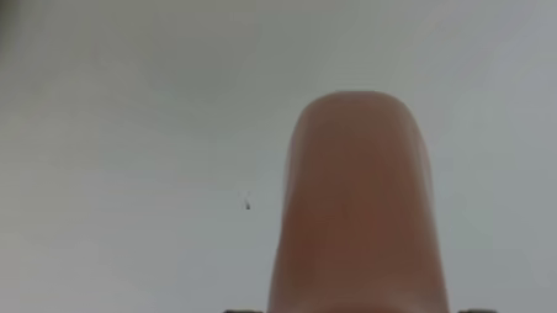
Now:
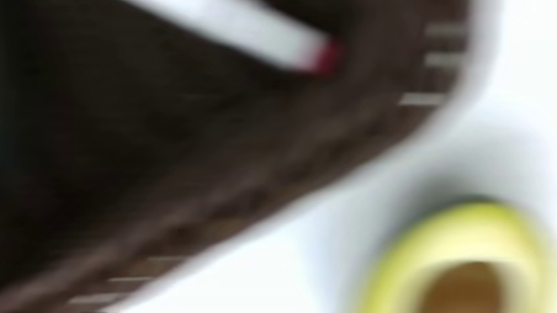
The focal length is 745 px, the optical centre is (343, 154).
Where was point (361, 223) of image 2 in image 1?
out of view
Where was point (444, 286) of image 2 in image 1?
out of view
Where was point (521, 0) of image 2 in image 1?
out of view
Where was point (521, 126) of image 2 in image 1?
out of view
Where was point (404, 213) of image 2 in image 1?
out of view
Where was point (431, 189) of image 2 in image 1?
out of view
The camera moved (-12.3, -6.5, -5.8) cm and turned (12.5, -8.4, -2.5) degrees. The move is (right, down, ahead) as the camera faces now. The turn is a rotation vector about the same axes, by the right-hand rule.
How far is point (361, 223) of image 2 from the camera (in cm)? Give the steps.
Match in image 1: out of view, so can't triangulate
Depth by eye ≈ 27.9 cm
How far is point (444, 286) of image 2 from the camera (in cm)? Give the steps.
Match in image 1: out of view, so can't triangulate
Depth by eye ≈ 23.4 cm
